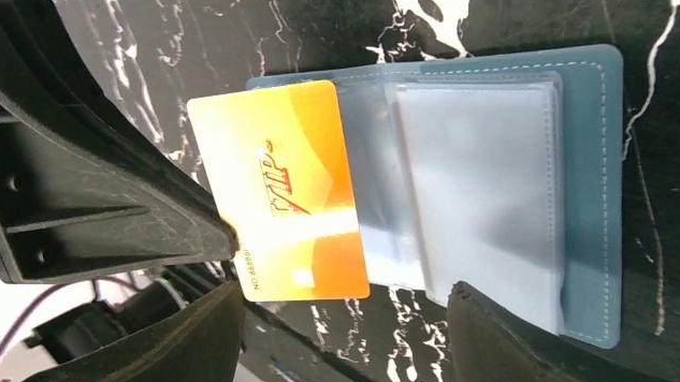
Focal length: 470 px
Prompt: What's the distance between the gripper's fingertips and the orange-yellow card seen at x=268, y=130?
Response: That's about 2.3 in.

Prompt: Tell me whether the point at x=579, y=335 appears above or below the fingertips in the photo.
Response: In the photo, the point at x=579, y=335 is below the fingertips.

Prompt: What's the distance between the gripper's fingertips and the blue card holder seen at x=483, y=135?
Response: That's about 2.5 in.

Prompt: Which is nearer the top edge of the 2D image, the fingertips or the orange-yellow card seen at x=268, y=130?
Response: The orange-yellow card seen at x=268, y=130 is closer to the top edge than the fingertips.

